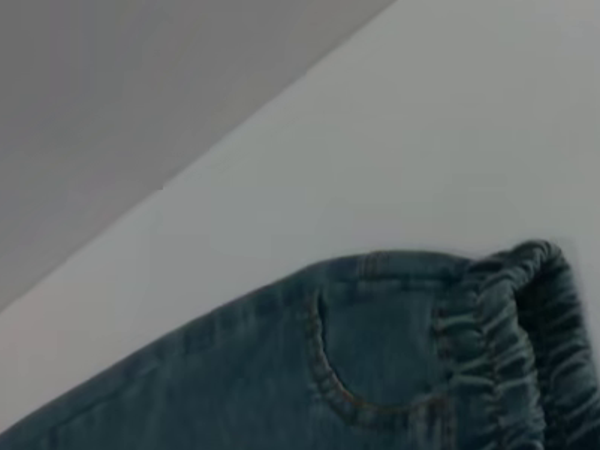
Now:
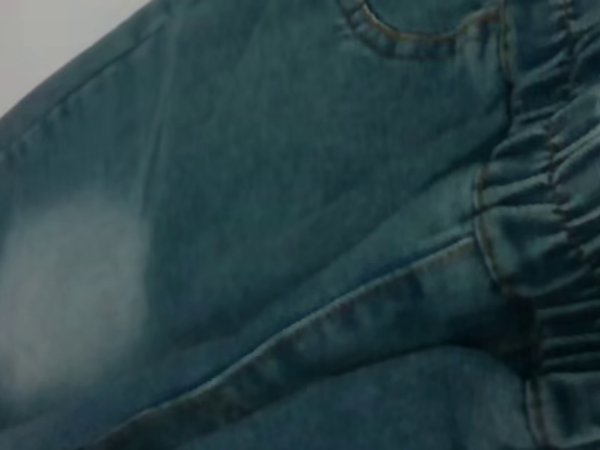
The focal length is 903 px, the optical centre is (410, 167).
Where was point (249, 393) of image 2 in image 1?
out of view
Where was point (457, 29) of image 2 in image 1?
[410, 405]
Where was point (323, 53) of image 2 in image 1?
[296, 413]
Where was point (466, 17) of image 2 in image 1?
[417, 397]
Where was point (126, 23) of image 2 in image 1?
[120, 363]
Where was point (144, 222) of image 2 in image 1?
out of view
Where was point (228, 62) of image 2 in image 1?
[211, 411]
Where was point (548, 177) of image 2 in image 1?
out of view
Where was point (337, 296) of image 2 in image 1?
out of view
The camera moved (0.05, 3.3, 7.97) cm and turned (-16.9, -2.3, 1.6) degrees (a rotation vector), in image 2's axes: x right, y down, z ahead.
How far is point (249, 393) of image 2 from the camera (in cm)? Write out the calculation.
In image 1: out of view, so can't triangulate
Depth ≈ 32.2 cm
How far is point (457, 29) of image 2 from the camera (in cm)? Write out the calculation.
In image 1: (410, 405)
Lens distortion: small
Without the rotation = (410, 405) rotated by (16.9, 2.3, -1.6) degrees = (449, 133)
Shift in y = 133 - 29 = 104 px
Pixels from centre = 133 - 167 = -34 px
Depth = (focal length × move down - pixels from centre × move ahead) / shift = (903 × 3.3 - (-34) × 7.97) / 104 = (2979.9 - (-270.98)) / 104 = 3250.88 / 104 = 31.3 cm
